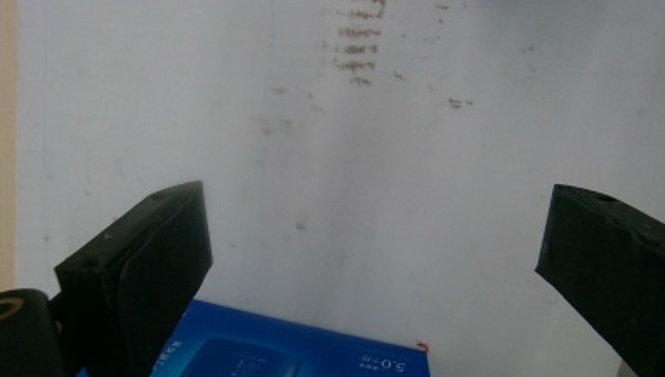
1. Pixel (320, 318) is how far from the box @ (316, 363)? Answer in a sentence. If it isn't there, say "skip".
In the real scene, the box @ (316, 363) and pixel (320, 318) are separated by 4.2 cm, point to point.
2. If I drew a straight line from pixel (217, 52) to pixel (219, 51), how long would it be? Answer in a sentence.
Going straight from pixel (217, 52) to pixel (219, 51) covers 0.2 cm.
3. Report the depth value at pixel (171, 178). Answer in a sentence.
The camera sees pixel (171, 178) at a depth of 29.4 cm.
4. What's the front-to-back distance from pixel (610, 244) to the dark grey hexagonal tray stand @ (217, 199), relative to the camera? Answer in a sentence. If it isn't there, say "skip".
skip
